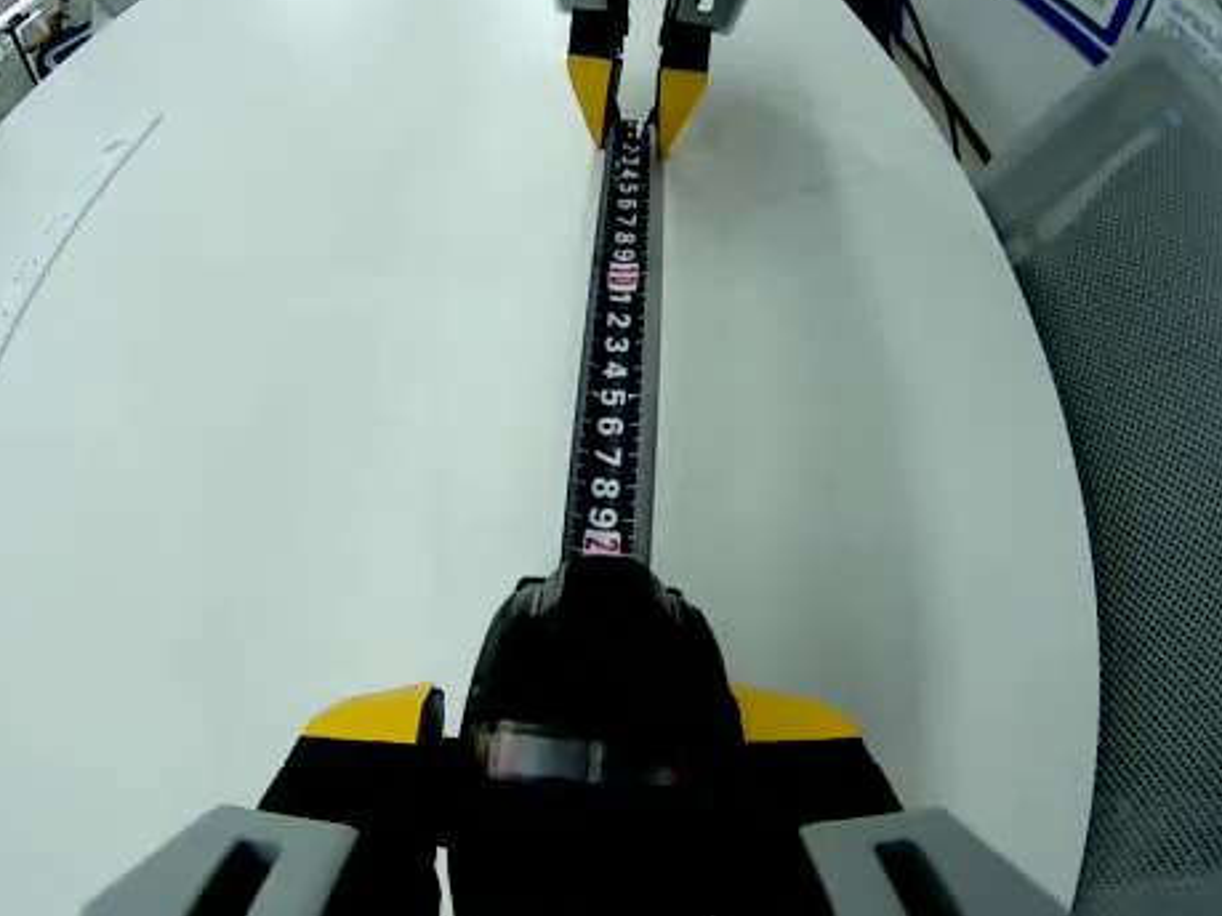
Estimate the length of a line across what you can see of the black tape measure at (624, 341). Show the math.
Real size ≈ 2.4 cm
Opposite edges: (584, 338), (656, 344)
Size in pixels = sqrt((656 - 584)^2 + (344 - 338)^2) = 72 px
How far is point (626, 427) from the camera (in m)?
0.171
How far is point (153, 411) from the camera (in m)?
0.172
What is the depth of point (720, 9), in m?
0.182
